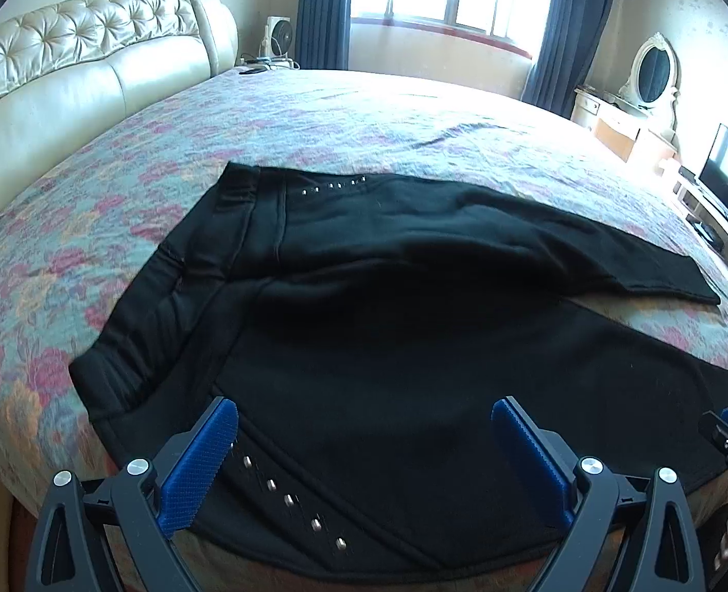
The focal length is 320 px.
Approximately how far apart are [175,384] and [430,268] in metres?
0.220

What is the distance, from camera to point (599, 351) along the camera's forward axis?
0.225 m

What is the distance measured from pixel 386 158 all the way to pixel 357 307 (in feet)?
0.992

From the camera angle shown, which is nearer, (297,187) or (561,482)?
(561,482)

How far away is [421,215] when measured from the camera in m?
0.318

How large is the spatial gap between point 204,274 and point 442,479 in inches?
9.63

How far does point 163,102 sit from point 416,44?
2.466 metres

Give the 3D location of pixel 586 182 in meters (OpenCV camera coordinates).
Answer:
(0.458, -0.240, 0.501)

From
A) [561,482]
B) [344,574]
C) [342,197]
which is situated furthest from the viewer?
[342,197]

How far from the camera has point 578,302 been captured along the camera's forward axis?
263 millimetres

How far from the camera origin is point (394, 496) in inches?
5.83

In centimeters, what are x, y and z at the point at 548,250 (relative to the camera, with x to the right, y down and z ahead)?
(18.4, -4.8, 27.4)

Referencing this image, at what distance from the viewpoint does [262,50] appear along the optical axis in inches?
71.75

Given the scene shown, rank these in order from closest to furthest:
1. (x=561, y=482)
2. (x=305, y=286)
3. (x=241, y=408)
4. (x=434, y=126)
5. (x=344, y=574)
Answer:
(x=561, y=482), (x=344, y=574), (x=241, y=408), (x=305, y=286), (x=434, y=126)

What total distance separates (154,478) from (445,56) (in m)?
3.294

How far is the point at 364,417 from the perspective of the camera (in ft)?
0.595

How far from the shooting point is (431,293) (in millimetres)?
254

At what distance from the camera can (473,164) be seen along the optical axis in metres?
0.465

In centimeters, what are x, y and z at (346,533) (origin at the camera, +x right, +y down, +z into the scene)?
(-0.9, 12.7, 13.4)

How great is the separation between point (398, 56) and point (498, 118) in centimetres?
235.2

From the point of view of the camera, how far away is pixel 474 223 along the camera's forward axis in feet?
0.975

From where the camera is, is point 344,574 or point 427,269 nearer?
point 344,574

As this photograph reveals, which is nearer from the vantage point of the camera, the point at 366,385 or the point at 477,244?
the point at 366,385
